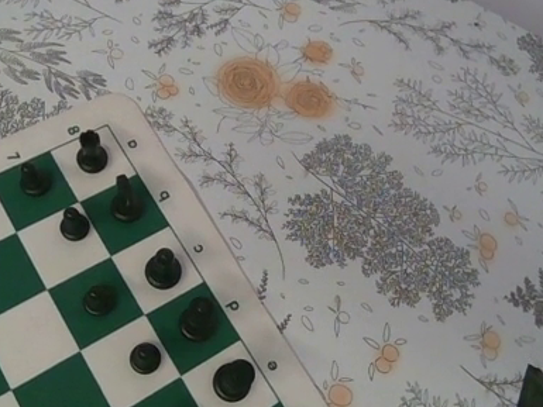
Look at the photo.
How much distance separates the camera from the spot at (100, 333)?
308 millimeters.
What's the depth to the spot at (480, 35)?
Roughly 441 millimeters from the viewpoint.
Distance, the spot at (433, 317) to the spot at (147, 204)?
They're about 174 millimeters apart.
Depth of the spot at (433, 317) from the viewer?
Roughly 347 millimeters from the viewpoint.
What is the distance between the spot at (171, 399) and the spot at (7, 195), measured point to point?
Estimated: 143 millimeters.
